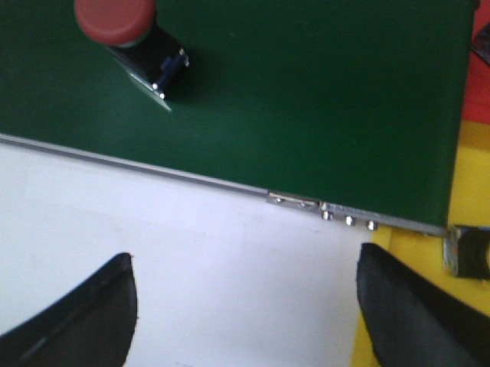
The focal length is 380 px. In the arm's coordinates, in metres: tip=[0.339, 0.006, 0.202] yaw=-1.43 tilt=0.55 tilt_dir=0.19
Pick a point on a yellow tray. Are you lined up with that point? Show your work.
Yellow tray: pixel (471, 184)
Spot straight below the gripper: (258, 259)
Offset right in the image ≈ 0.169 m
Offset up in the image ≈ 0.056 m
Image right, in the arm's axes = (cos(yaw), sin(yaw)) = (cos(-1.43), sin(-1.43)) = (0.140, -0.990)
Image up, in the arm's axes = (-sin(yaw), cos(yaw)) = (0.990, 0.140)
Move = offset right × image right + offset up × image up = 0.169 × (0.140, -0.990) + 0.056 × (0.990, 0.140) = (0.079, -0.159) m
Goal = tip + move = (0.339, 0.006) + (0.079, -0.159) = (0.418, -0.153) m
Distance to move = √(0.079² + (-0.159)²) = 0.178 m
Lined up (within 0.02 m)? 0.178 ≥ 0.02, so no
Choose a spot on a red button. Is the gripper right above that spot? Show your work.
Red button: pixel (126, 34)
Spot straight below the gripper: (258, 259)
Offset right in the image ≈ -0.057 m
Offset up in the image ≈ 0.108 m
Image right, in the arm's axes = (cos(yaw), sin(yaw)) = (cos(-1.43), sin(-1.43)) = (0.140, -0.990)
Image up, in the arm's axes = (-sin(yaw), cos(yaw)) = (0.990, 0.140)
Move = offset right × image right + offset up × image up = -0.057 × (0.140, -0.990) + 0.108 × (0.990, 0.140) = (0.099, 0.072) m
Goal = tip + move = (0.339, 0.006) + (0.099, 0.072) = (0.438, 0.078) m
Distance to move = √(0.099² + 0.072²) = 0.122 m
Lined up (within 0.02 m)? 0.122 ≥ 0.02, so no
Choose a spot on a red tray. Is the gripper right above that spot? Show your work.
Red tray: pixel (478, 103)
Spot straight below the gripper: (258, 259)
Offset right in the image ≈ 0.181 m
Offset up in the image ≈ 0.122 m
Image right, in the arm's axes = (cos(yaw), sin(yaw)) = (cos(-1.43), sin(-1.43)) = (0.140, -0.990)
Image up, in the arm's axes = (-sin(yaw), cos(yaw)) = (0.990, 0.140)
Move = offset right × image right + offset up × image up = 0.181 × (0.140, -0.990) + 0.122 × (0.990, 0.140) = (0.146, -0.162) m
Goal = tip + move = (0.339, 0.006) + (0.146, -0.162) = (0.485, -0.156) m
Distance to move = √(0.146² + (-0.162)²) = 0.218 m
Lined up (within 0.02 m)? 0.218 ≥ 0.02, so no
